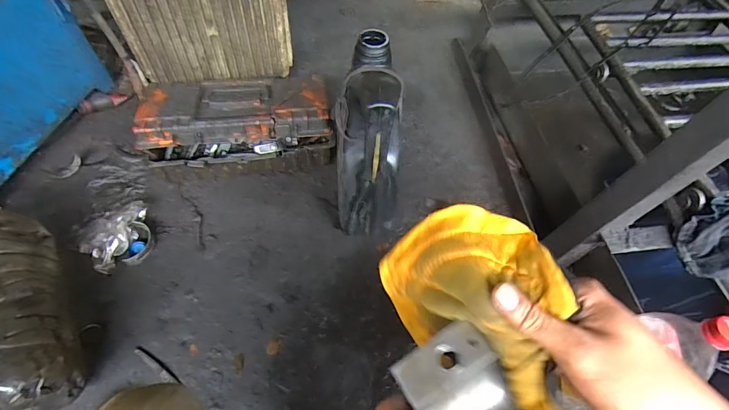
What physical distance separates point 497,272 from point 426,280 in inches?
2.04

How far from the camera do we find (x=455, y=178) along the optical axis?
86.1 centimetres

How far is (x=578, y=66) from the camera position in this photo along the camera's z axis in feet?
2.657

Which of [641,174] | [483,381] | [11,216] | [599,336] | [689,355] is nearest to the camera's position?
[599,336]

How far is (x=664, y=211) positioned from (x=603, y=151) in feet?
1.045

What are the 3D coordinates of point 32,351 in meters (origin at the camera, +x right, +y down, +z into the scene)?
(-0.435, 0.192, 0.500)

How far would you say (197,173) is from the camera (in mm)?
838

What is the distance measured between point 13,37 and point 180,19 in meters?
0.303

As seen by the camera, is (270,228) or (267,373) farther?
(270,228)

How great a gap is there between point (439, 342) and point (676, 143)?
462 millimetres

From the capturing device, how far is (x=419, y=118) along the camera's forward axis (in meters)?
0.961

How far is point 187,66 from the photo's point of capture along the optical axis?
857 millimetres

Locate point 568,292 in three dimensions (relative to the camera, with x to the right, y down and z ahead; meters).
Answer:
(0.124, 0.053, 0.232)

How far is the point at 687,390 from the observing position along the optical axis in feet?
0.692

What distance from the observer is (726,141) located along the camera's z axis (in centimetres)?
45.1

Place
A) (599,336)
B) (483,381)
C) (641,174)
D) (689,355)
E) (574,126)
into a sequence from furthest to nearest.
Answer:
(574,126), (641,174), (689,355), (483,381), (599,336)

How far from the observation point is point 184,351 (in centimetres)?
64.5

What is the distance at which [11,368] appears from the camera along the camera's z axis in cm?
48.3

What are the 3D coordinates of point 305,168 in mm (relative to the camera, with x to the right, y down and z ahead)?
(-132, -81, 852)

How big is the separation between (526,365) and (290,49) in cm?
85.3

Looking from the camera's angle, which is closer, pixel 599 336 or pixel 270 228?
pixel 599 336

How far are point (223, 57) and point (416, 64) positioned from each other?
51.9 cm

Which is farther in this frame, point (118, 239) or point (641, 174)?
point (118, 239)
